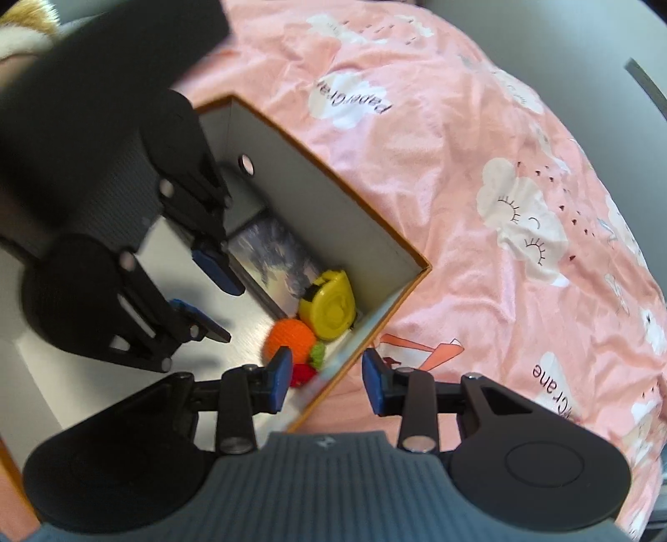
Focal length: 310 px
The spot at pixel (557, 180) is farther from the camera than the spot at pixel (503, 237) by 0.065m.
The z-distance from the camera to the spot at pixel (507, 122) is 0.425m.
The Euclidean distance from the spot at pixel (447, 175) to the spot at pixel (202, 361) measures 0.351m.
